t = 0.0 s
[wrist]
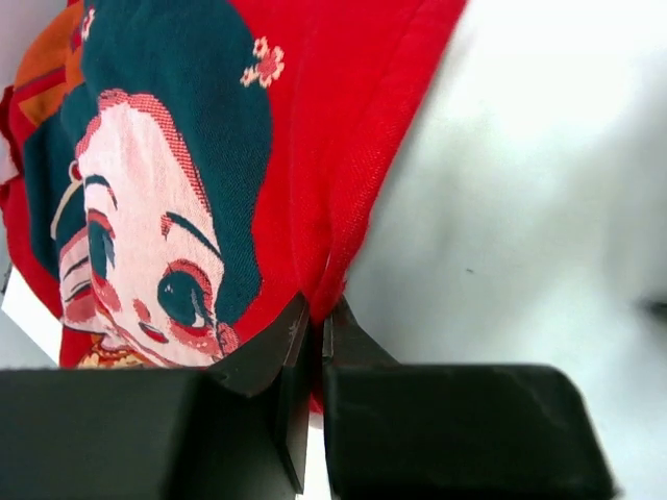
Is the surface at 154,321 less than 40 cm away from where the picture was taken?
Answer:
Yep
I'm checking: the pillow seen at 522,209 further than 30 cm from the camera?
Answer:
Nope
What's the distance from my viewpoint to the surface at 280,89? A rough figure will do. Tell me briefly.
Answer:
Roughly 17 cm from the viewpoint.
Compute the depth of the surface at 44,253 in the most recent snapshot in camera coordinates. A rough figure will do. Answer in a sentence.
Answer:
The surface at 44,253 in the most recent snapshot sits about 40 cm away.
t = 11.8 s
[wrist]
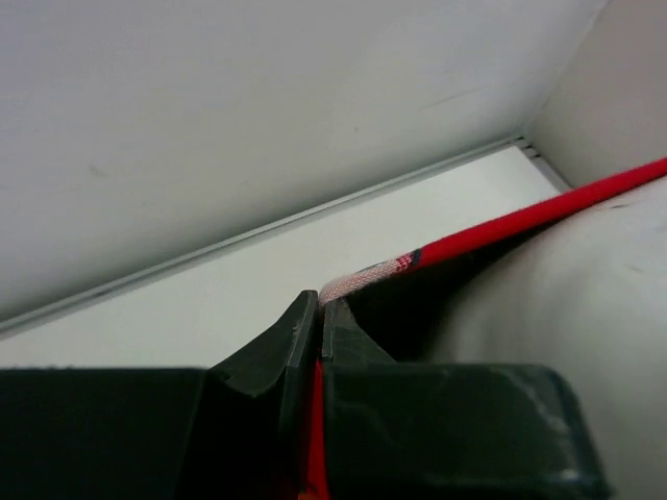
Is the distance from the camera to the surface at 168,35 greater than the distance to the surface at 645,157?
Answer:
Nope
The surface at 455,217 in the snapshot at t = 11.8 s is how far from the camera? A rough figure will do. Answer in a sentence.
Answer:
I'd say 77 cm.
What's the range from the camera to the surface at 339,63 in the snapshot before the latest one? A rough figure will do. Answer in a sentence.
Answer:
The surface at 339,63 in the snapshot before the latest one sits about 16 cm away.
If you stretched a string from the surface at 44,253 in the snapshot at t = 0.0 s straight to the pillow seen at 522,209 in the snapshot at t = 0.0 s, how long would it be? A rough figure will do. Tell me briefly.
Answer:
roughly 44 cm
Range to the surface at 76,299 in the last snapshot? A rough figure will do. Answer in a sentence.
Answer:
I'd say 65 cm.
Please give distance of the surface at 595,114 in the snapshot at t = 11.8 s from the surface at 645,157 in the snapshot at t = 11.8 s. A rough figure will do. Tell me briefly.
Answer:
Somewhere around 12 cm.
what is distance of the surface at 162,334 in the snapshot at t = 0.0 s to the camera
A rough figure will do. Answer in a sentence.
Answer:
The depth is 24 cm.
